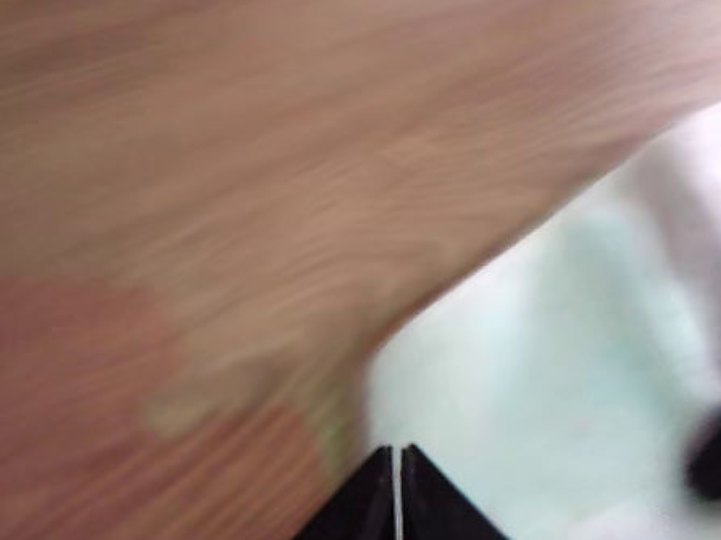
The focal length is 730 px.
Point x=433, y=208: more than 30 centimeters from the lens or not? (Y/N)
N
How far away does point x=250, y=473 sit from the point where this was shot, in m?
0.20 meters
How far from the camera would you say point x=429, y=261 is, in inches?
10 inches
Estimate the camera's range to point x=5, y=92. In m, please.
0.23 meters
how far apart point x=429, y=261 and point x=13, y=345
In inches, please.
5 inches
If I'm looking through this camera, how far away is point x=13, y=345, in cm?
20 centimeters
